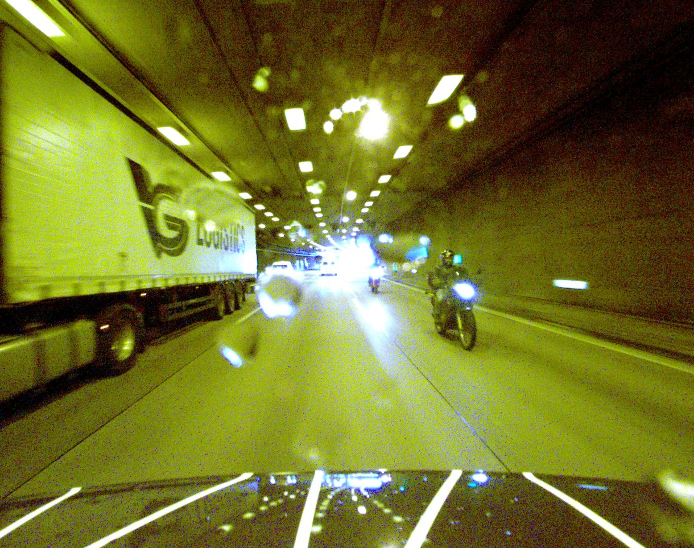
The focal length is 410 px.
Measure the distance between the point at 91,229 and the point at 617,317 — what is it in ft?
33.6

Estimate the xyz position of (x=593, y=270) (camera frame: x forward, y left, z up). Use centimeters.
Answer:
(992, -574, 9)

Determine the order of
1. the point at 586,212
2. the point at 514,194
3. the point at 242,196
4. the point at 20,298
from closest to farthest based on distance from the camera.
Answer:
the point at 20,298 → the point at 586,212 → the point at 514,194 → the point at 242,196

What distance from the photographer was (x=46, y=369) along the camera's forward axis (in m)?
4.16

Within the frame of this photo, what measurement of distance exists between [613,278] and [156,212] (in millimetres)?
9506

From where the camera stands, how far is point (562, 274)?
1122 centimetres

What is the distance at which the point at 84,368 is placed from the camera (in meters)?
4.82

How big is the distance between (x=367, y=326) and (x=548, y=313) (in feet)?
15.7

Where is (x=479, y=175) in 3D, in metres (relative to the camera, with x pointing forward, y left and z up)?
(16.05, -5.07, 3.81)

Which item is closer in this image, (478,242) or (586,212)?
(586,212)

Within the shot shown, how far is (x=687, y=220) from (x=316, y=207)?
1976cm

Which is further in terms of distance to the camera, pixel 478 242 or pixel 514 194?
pixel 478 242

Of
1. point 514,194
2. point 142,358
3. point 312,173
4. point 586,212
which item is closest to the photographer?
point 142,358

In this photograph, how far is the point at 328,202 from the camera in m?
23.6

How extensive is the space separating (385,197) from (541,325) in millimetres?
13148

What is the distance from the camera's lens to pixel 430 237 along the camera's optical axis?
24915 mm

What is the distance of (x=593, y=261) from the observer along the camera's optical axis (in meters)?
9.89

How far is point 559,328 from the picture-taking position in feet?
31.3

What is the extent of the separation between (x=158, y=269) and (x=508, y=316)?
913 centimetres

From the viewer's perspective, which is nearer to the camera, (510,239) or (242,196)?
(510,239)

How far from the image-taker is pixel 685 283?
7.49m

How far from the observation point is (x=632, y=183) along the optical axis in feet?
27.9

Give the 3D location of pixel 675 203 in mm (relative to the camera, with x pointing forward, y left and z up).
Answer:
(7553, -5770, 1242)
